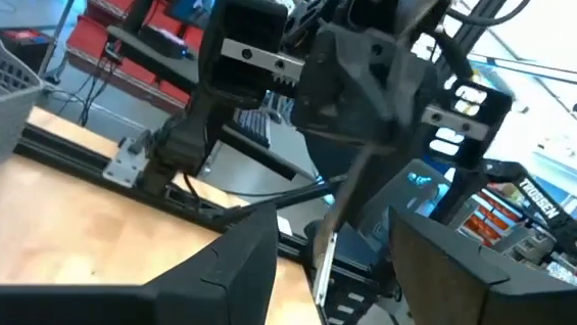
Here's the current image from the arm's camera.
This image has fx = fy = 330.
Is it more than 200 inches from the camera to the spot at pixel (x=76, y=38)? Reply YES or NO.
NO
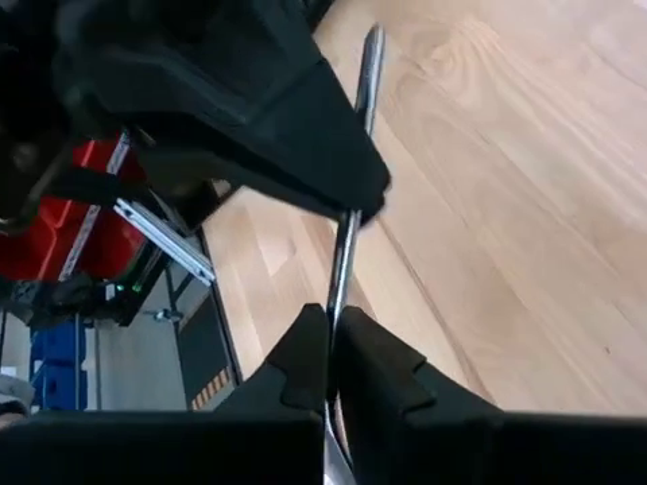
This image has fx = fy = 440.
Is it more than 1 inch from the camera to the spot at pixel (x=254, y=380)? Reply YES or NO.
YES
